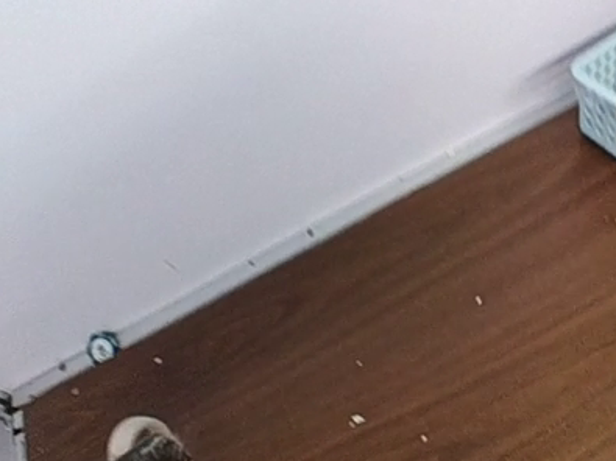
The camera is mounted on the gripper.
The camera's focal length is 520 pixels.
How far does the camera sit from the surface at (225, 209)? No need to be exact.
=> It's roughly 0.49 m from the lens.
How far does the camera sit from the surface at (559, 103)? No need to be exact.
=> It's roughly 0.49 m from the lens.
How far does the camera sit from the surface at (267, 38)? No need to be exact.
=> It's roughly 0.38 m from the lens.
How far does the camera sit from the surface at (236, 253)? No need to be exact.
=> It's roughly 0.53 m from the lens.
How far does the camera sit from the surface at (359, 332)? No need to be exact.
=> It's roughly 0.44 m from the lens.
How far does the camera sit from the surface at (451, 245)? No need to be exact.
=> It's roughly 0.45 m from the lens.
